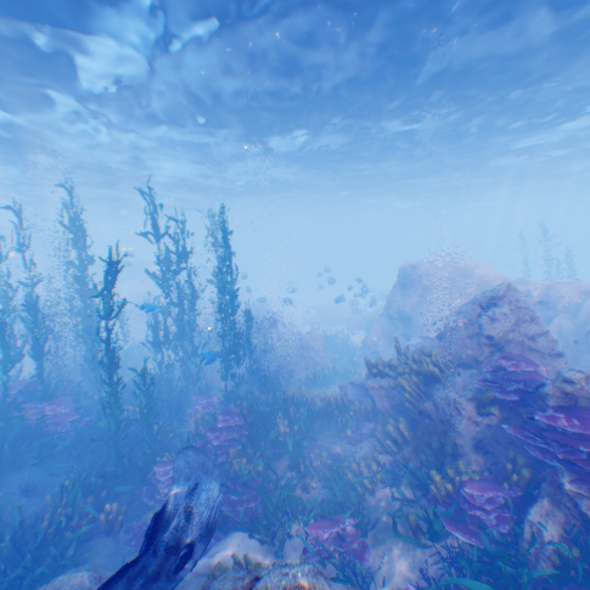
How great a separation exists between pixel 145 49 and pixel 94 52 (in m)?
1.71

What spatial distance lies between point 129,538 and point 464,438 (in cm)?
772

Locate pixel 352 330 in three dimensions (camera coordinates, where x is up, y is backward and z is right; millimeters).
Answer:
(-2626, -29432, 4295)

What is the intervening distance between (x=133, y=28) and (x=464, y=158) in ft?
79.4

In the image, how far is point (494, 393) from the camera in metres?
7.71

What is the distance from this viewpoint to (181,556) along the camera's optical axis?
5073 millimetres

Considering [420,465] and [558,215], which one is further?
[558,215]

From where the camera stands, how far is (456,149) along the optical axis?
25747mm

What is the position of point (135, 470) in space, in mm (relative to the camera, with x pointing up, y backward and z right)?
(-4955, -11081, -4524)

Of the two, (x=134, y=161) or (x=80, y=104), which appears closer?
(x=80, y=104)

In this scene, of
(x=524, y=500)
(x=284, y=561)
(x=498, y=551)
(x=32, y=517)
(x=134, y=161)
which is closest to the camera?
(x=498, y=551)

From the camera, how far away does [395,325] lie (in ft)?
71.0

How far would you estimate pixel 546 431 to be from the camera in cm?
630

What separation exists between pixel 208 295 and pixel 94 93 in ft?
71.2

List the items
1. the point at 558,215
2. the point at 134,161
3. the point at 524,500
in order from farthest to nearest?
the point at 558,215, the point at 134,161, the point at 524,500

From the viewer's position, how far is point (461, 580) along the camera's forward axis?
5669mm

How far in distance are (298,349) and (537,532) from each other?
50.4 feet

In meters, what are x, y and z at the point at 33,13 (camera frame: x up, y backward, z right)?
(7.78, -10.54, -7.24)

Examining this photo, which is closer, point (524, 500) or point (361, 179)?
point (524, 500)

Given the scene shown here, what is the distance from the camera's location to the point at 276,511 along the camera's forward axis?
9.10 meters

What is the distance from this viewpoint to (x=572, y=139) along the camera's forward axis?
24.7 meters

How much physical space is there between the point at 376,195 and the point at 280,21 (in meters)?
32.4

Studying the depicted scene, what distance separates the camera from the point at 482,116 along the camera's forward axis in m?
19.9
